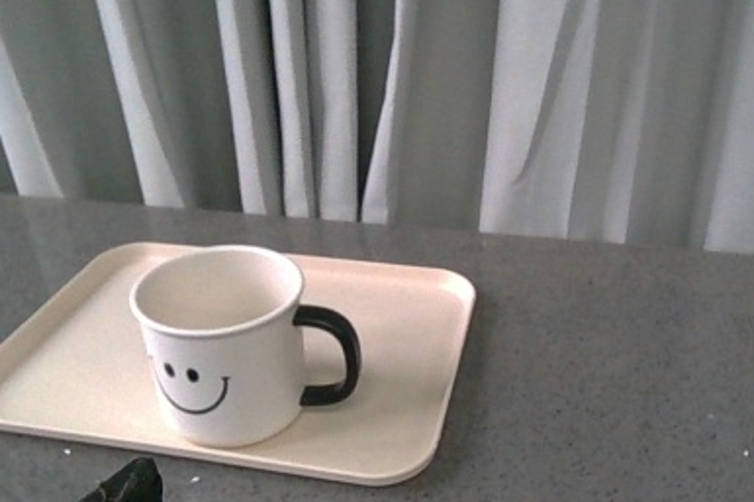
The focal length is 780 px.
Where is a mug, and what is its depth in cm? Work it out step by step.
Location: (218, 310)
Endpoints: (217, 247), (278, 430)
Span in pixels = √((278 - 217)² + (430 - 247)²) = 193 px
Real span ≈ 11.6 cm
Distance from the camera = focal length · real span / span in pixels = 780 · 11.6 / 193 = 46.9 cm
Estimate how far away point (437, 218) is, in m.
0.707
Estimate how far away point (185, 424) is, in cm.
43.9
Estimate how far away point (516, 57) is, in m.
0.580
